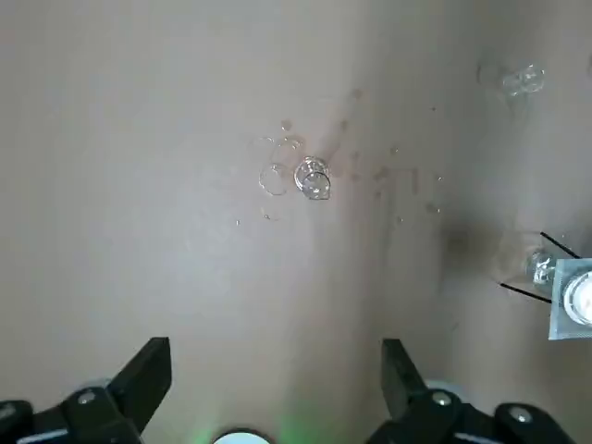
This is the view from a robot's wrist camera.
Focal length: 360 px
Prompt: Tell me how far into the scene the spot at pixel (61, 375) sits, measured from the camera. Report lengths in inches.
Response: 26.9 inches.

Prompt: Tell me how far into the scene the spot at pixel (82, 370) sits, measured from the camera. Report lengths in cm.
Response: 68.1 centimeters.

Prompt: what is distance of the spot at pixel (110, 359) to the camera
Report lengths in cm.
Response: 67.7 centimeters.

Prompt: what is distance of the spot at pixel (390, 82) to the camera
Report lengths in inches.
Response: 22.9 inches.

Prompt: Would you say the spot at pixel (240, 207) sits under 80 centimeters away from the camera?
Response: Yes.

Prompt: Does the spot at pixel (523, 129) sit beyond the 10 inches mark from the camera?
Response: Yes.

